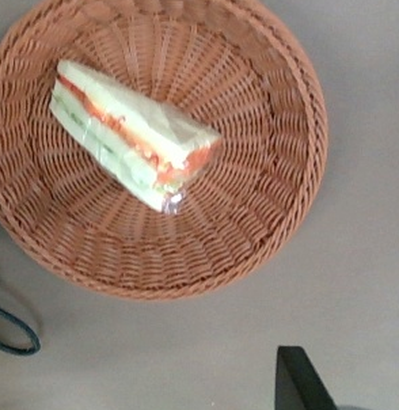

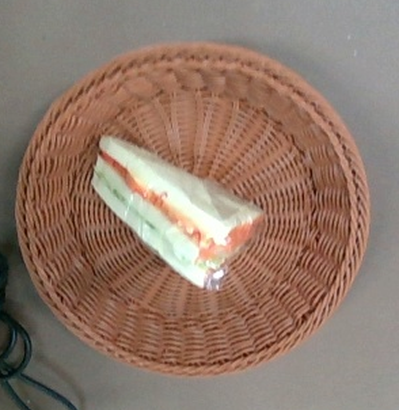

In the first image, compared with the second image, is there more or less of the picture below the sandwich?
more
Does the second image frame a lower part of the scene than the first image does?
no
